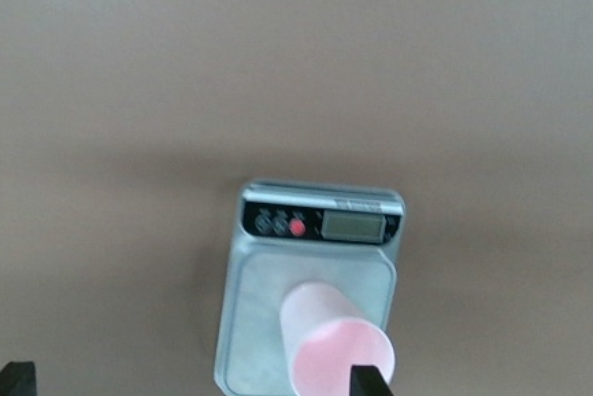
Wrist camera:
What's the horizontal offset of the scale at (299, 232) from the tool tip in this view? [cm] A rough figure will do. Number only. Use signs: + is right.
7

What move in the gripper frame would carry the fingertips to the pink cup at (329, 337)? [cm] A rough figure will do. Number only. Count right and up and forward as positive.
[8, -7, 20]

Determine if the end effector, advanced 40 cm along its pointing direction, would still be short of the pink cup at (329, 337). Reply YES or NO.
NO.

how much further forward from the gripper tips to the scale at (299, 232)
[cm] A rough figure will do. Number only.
29

